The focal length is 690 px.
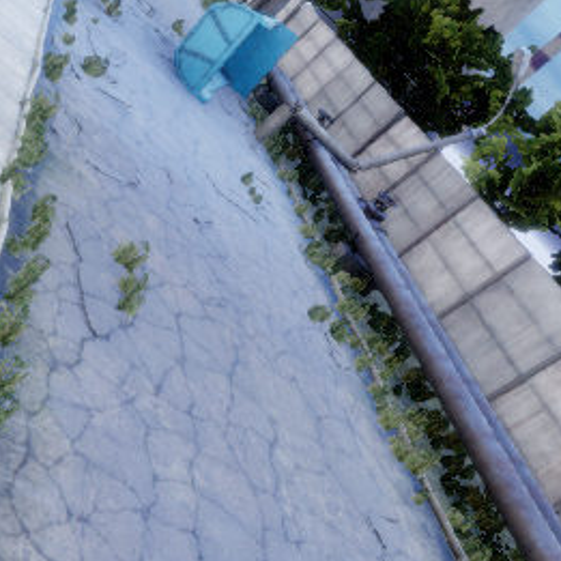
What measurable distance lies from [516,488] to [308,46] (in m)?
26.0

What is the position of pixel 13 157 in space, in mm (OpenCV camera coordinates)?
(-3420, -1581, 8288)

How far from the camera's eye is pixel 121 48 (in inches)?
655

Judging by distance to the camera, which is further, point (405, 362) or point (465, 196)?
point (465, 196)

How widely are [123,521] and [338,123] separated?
24.0m

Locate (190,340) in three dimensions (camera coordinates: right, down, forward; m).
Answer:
(-1.27, 0.81, 9.40)

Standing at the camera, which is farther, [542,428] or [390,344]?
[390,344]

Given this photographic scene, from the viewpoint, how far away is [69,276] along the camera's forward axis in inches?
311

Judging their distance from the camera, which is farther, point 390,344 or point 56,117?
point 390,344

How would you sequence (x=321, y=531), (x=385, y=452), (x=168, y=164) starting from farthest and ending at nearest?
1. (x=168, y=164)
2. (x=385, y=452)
3. (x=321, y=531)

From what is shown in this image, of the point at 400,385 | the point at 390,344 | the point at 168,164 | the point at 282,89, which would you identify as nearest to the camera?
the point at 168,164

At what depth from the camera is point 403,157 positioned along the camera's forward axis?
23458 mm

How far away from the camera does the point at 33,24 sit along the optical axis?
41.3 feet

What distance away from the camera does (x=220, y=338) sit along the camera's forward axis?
10231 mm

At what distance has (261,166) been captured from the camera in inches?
793

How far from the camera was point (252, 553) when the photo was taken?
746 cm

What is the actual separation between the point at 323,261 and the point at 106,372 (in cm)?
1063

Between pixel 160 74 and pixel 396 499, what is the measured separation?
12065mm

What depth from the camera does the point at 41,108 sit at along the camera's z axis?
9260 millimetres

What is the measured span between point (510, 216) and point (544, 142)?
294 cm

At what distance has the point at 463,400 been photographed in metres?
14.4

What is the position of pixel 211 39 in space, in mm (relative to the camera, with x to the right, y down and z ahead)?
(-1956, -6739, 18838)

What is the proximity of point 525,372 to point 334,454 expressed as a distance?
8076 millimetres
